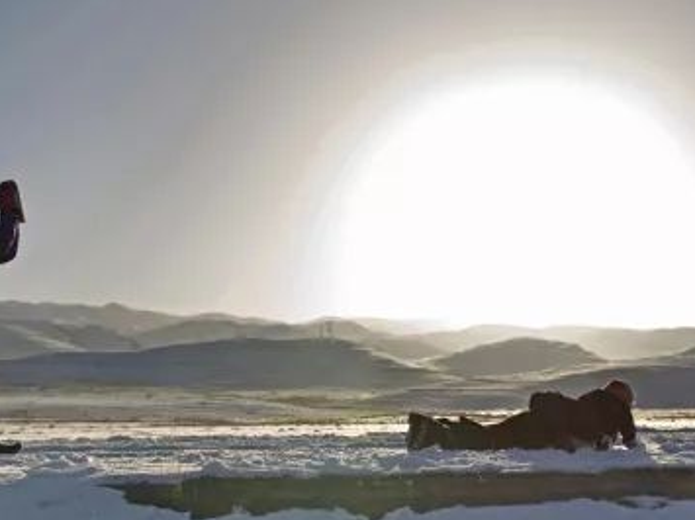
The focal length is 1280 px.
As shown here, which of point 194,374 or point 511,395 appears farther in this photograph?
point 194,374

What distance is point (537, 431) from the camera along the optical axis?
1115 centimetres

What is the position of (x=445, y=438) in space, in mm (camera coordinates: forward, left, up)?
(11101, -842, -1544)

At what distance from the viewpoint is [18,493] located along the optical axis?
805 centimetres

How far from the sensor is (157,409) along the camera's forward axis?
30.7m

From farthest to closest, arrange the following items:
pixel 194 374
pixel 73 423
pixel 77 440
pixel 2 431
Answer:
pixel 194 374 → pixel 73 423 → pixel 2 431 → pixel 77 440

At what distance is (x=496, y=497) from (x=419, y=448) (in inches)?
94.6

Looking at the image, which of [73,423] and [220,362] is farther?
[220,362]

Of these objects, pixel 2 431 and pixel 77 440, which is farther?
pixel 2 431

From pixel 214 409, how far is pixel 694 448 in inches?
819

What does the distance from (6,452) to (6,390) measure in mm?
30851

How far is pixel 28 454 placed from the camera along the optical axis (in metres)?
10.3

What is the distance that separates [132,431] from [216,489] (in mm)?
8607

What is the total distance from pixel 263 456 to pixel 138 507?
2.41 meters

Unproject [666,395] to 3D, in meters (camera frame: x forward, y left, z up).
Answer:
(40.65, -10.02, -4.27)

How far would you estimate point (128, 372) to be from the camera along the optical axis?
5452 centimetres

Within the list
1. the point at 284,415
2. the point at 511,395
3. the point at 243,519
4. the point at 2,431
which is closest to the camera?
the point at 243,519

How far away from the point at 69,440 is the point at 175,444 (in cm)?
130

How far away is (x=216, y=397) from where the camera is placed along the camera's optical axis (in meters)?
38.0

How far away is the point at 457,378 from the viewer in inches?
2140

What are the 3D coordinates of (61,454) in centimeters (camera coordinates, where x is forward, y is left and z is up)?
(1047, 234, -160)

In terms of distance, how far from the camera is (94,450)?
1117 centimetres

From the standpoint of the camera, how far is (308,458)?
10.3 metres
